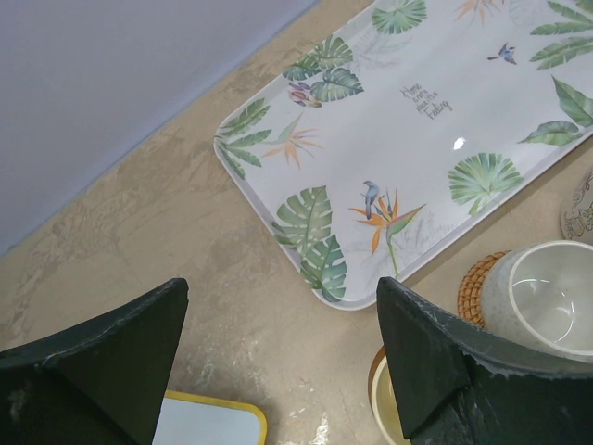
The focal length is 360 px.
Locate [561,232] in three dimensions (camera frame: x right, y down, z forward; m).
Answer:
(0.248, 0.006, 0.339)

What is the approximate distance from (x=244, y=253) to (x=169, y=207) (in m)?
0.134

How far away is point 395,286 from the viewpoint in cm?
12.9

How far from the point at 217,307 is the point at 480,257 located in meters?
0.284

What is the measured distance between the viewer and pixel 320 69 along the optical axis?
47.9cm

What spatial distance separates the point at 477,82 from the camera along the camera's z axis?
408mm

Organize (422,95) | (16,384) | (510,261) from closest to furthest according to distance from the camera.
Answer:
(16,384) < (510,261) < (422,95)

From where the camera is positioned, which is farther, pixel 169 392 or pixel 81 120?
pixel 81 120

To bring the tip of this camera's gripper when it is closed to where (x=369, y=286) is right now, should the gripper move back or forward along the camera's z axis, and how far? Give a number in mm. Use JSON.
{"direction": "forward", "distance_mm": 219}

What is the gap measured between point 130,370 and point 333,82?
0.439 metres

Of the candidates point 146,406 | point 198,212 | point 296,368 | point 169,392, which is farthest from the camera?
point 198,212

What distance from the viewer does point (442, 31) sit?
17.55 inches

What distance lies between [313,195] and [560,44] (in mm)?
321

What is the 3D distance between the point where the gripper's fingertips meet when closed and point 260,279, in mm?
263

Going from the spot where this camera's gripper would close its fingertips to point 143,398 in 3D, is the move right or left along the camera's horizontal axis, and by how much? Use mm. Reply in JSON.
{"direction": "left", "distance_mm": 38}

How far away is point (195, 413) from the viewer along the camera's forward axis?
0.315 meters

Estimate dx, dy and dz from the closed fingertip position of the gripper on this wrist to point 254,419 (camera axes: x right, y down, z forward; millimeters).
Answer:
(-35, 153, 180)

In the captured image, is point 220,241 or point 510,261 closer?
point 510,261

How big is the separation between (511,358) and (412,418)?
0.157 ft

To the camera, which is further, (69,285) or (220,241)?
(69,285)

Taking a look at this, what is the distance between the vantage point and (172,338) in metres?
0.130

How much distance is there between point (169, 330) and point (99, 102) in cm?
46.6

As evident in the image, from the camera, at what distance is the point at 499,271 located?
0.273 m

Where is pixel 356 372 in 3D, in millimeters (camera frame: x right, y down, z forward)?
(53, 141, 346)

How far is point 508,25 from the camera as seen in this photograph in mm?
424

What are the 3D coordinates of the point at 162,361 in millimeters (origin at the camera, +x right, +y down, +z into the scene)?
(-46, 45, 120)

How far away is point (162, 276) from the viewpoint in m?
0.443
